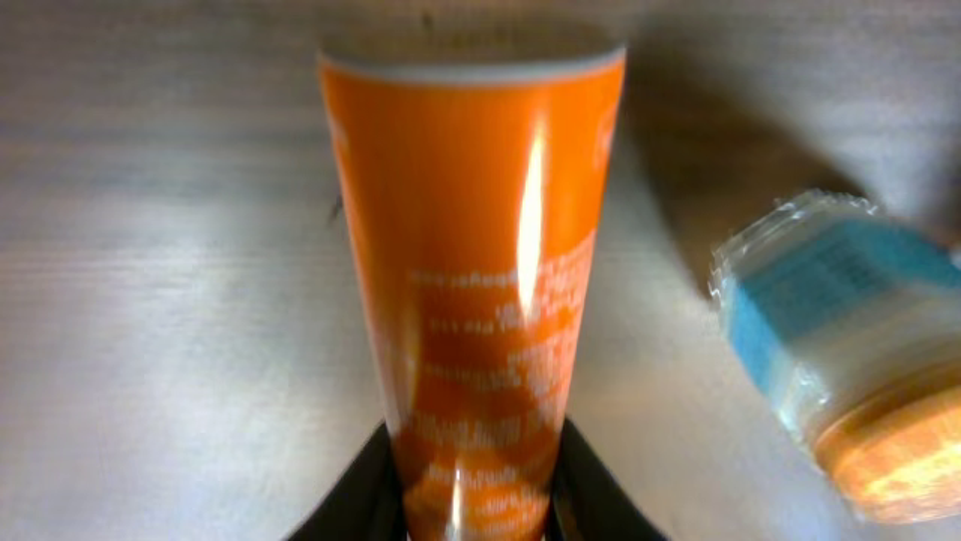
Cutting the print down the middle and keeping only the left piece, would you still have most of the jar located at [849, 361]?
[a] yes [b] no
[b] no
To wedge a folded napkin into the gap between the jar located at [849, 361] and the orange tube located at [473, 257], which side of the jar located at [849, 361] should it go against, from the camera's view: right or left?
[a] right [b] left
[b] left
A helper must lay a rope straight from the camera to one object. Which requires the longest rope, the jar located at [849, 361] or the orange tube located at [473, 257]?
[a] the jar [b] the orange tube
[a] the jar
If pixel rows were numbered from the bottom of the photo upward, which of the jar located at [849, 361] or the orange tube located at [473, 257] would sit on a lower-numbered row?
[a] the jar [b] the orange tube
[a] the jar
